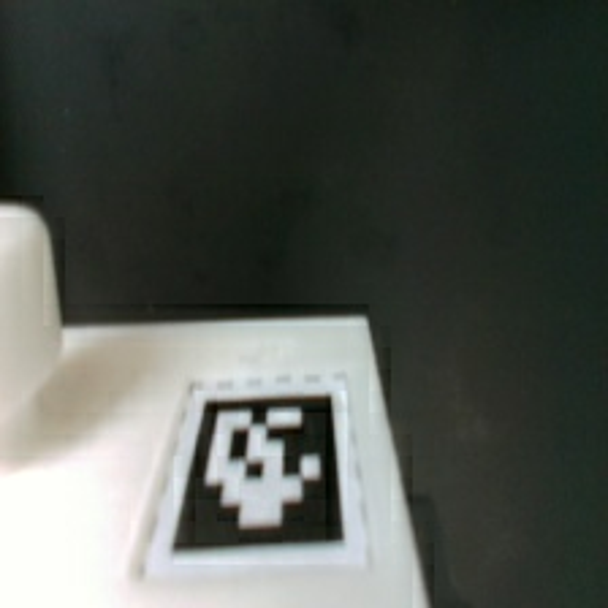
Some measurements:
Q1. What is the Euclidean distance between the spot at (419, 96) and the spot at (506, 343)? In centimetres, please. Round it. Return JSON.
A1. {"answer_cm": 5}

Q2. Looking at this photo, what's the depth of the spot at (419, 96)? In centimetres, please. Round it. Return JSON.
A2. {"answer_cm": 12}

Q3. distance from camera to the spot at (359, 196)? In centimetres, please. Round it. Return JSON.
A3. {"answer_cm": 13}

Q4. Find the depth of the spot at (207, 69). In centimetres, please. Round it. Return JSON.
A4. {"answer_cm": 12}

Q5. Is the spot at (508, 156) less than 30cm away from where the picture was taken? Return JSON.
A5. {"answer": true}

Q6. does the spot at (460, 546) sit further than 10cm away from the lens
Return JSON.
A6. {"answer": true}

